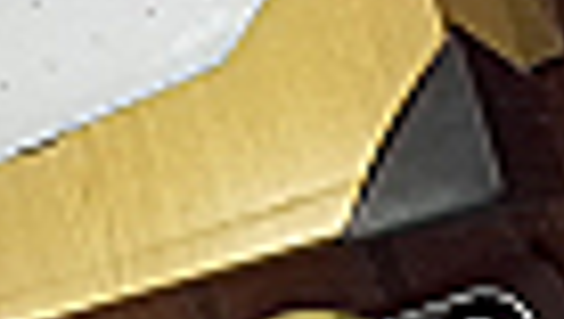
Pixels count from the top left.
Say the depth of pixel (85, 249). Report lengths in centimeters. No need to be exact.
It's about 28 cm away.
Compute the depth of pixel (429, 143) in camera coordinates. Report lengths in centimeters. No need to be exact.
Pixel (429, 143) sits about 21 cm away.
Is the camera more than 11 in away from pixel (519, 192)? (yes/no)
No.
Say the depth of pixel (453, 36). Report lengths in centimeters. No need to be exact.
Around 21 cm.
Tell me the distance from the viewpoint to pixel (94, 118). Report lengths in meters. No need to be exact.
The depth is 0.28 m.
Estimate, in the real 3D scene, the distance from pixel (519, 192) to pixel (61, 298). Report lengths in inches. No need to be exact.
Straight line: 7 in.
